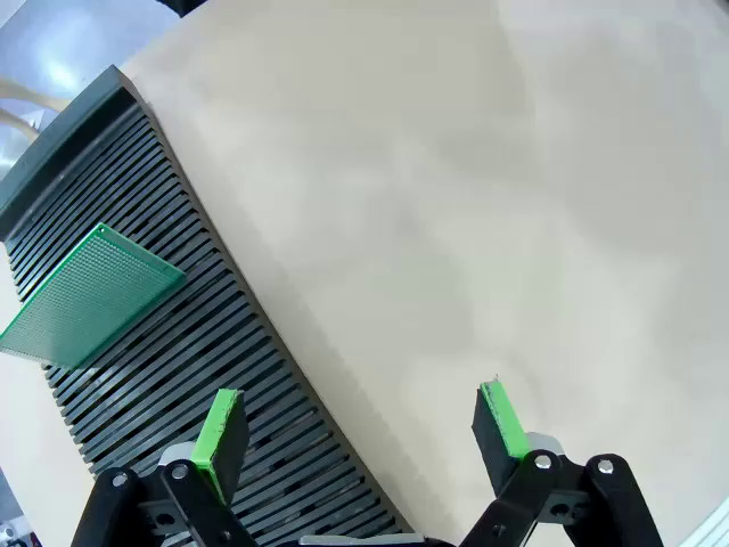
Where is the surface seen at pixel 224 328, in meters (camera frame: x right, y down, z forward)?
(-0.081, 0.029, 0.231)

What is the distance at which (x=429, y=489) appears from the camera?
9.02 inches

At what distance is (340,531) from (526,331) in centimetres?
16.3

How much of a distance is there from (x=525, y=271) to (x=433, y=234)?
2.44 inches

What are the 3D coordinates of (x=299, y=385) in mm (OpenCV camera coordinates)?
(-37, 60, 228)

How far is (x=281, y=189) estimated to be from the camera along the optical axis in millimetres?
263

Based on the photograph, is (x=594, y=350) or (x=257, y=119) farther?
(x=257, y=119)

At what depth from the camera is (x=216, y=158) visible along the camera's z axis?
10.66 inches

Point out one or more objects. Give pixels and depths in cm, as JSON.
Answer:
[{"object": "ribbed rack", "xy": [245, 354], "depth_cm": 22.9}]

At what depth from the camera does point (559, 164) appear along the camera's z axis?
0.810 feet

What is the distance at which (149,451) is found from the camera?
0.227m

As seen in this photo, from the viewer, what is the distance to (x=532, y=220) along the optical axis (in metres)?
0.244

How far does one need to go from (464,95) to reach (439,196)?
0.078 metres

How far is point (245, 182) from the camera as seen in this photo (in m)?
0.266

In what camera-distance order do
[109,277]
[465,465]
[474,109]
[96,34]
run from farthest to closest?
[96,34] > [474,109] > [465,465] > [109,277]

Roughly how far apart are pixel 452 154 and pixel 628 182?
127 millimetres

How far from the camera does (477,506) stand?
0.737 feet
